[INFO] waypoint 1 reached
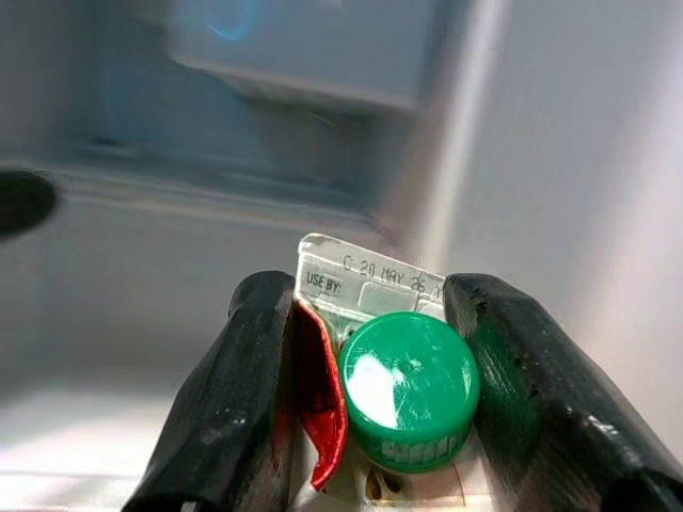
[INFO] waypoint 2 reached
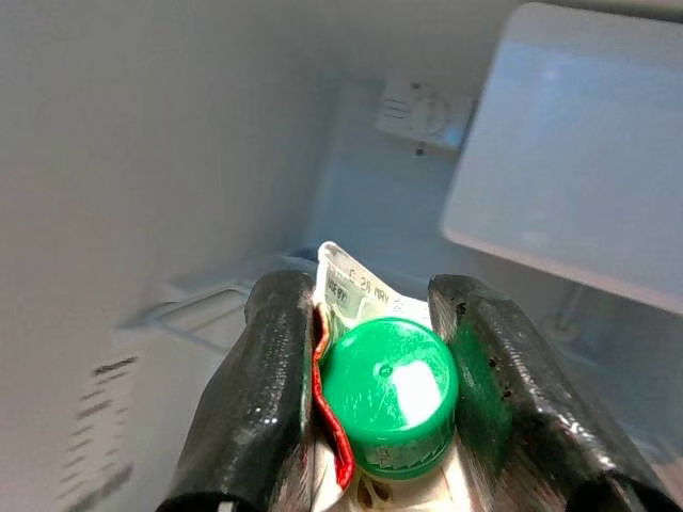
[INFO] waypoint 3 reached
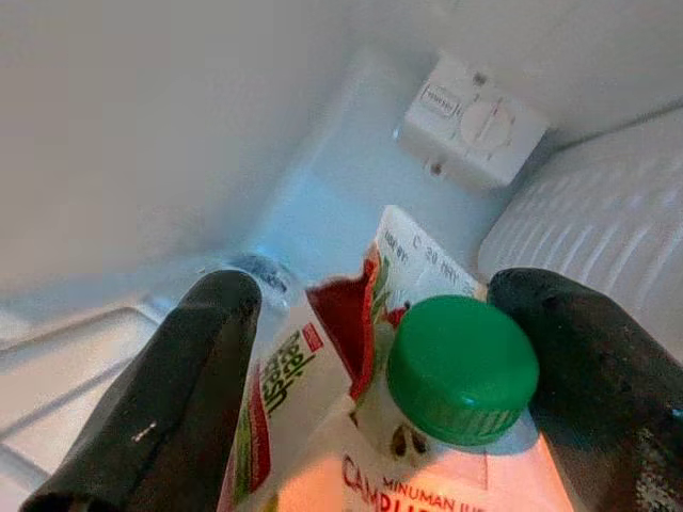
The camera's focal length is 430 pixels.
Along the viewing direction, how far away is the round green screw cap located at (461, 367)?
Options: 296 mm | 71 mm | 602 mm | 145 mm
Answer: 71 mm
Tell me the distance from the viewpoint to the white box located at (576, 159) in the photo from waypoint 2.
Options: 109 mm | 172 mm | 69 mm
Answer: 172 mm
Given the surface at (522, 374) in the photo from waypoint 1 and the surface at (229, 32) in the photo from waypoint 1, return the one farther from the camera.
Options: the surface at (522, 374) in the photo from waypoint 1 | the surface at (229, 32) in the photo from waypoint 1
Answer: the surface at (229, 32) in the photo from waypoint 1
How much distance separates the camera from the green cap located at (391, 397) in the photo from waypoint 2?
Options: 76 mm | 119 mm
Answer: 76 mm
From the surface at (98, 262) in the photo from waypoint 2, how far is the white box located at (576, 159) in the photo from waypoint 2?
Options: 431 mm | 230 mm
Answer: 230 mm
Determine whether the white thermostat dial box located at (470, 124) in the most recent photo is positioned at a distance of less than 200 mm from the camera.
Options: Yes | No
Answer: No
